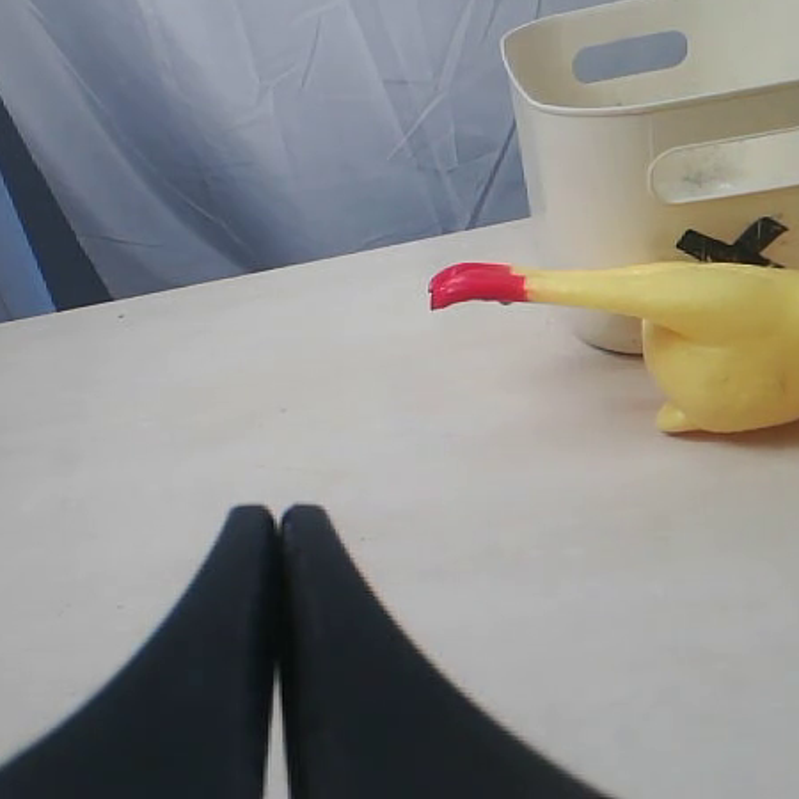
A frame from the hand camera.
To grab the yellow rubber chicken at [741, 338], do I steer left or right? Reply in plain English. To center on the yellow rubber chicken at [741, 338], the arm must translate right.
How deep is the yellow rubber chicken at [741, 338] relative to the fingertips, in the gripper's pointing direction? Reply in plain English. To be level with the yellow rubber chicken at [741, 338], the gripper must still advance 0.255 meters.
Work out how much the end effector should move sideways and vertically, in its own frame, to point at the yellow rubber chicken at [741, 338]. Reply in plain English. The sideways and vertical offset from the gripper's axis to the yellow rubber chicken at [741, 338] is 0.201 meters to the right and 0.064 meters down.
